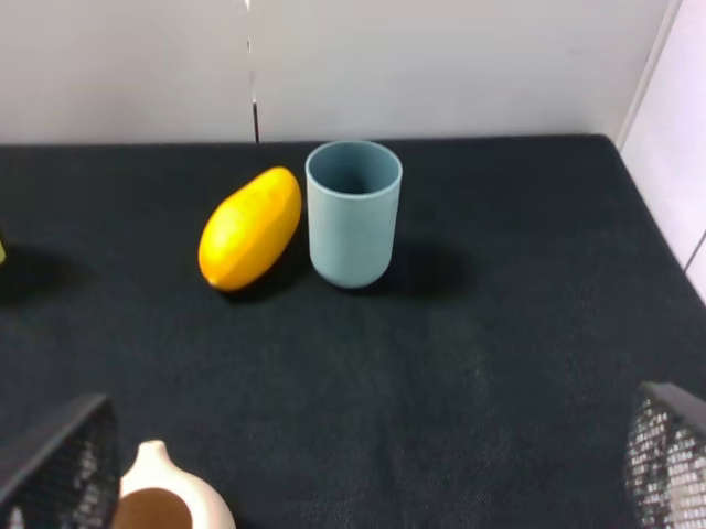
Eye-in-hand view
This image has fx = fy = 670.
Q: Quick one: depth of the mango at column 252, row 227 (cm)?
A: 51.7cm.
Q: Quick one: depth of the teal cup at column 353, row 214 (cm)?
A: 47.8cm.
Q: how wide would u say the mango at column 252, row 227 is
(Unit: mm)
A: 62mm.
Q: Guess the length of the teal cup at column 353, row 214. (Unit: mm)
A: 116mm.
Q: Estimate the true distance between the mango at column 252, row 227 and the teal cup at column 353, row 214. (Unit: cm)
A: 8.8cm.
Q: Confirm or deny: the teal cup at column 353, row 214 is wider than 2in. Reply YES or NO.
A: YES.
